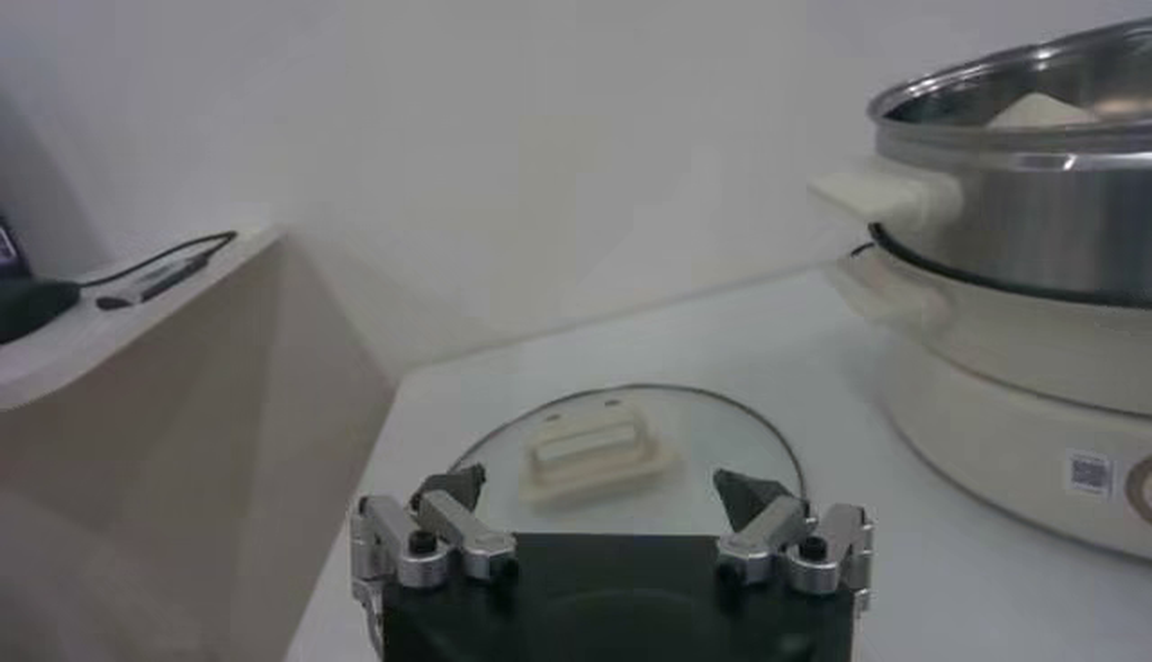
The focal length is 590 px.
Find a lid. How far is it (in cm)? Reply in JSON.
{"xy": [602, 465], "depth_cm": 40.6}
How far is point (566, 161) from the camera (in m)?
0.609
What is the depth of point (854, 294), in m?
0.342
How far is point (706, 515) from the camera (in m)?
0.388
